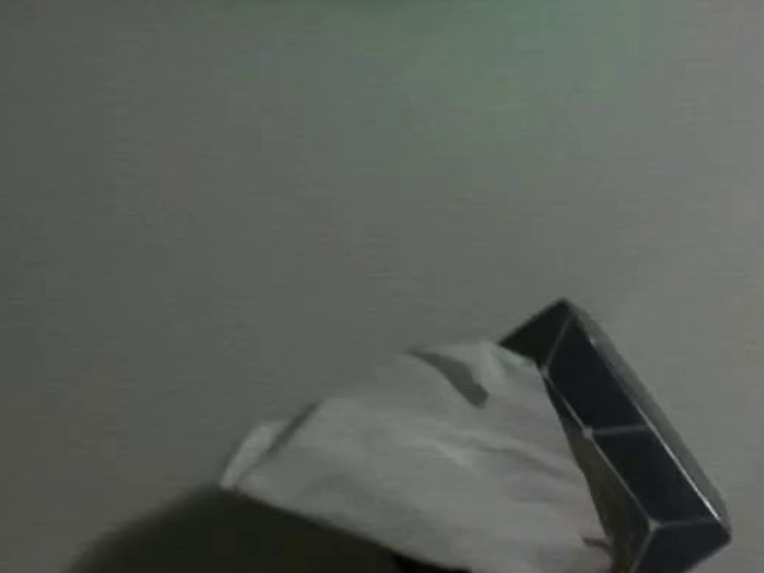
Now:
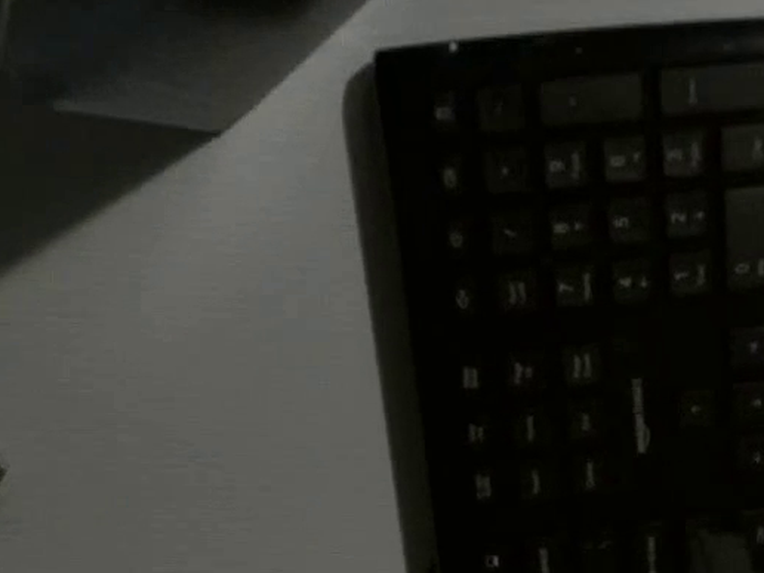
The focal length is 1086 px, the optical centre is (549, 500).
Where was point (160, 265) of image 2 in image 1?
out of view
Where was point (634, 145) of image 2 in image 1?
out of view
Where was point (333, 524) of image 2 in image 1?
out of view
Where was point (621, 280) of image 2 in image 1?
out of view
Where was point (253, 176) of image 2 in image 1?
out of view
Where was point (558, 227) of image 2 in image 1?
out of view
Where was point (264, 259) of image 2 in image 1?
out of view
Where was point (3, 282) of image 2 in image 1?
out of view
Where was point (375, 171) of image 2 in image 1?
out of view
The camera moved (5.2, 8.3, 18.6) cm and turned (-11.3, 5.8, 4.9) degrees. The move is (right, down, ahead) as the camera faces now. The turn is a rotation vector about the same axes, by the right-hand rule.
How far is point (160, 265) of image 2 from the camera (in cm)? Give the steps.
In image 1: out of view, so can't triangulate
Depth by eye ≈ 37.6 cm
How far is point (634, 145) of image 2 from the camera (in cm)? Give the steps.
In image 1: out of view, so can't triangulate
Depth by eye ≈ 34.3 cm
